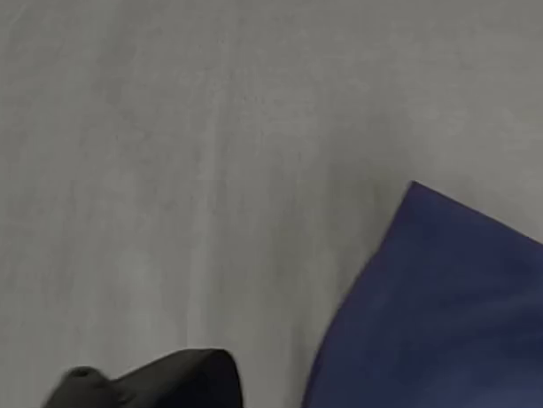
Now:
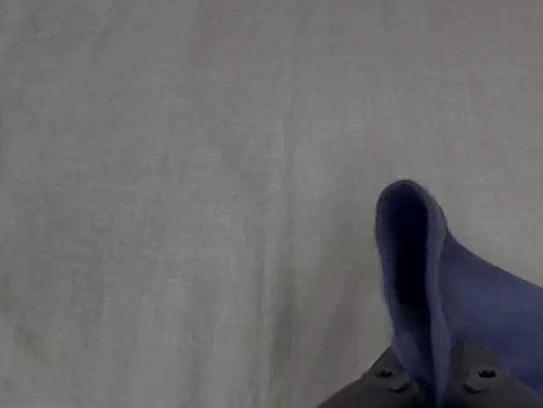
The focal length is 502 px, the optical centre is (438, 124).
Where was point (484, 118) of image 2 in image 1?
[476, 114]
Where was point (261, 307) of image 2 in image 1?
hidden
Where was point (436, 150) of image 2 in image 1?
[413, 162]
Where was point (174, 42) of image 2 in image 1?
[96, 24]
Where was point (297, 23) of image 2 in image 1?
out of view
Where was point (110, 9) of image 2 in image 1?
out of view
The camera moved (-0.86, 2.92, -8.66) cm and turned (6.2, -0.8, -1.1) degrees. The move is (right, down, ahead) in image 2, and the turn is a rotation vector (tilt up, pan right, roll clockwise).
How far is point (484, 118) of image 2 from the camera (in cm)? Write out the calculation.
In image 1: (476, 114)
Lens distortion: small
Corrected for the turn = (476, 114) rotated by (-6.2, 0.8, 1.1) degrees = (483, 169)
Shift in y = 169 − 118 = 51 px
Pixels from centre = 169 − 124 = 45 px
Depth = (focal length × move down − pixels from centre × move ahead) / shift = (502 × 2.92 − 45 × (-8.66)) / 51 = (1465.84 − (-389.7)) / 51 = 1855.54 / 51 = 36.4 cm
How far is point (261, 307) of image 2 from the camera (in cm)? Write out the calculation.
In image 1: hidden, so can't triangulate
Depth by eye ≈ 24.8 cm
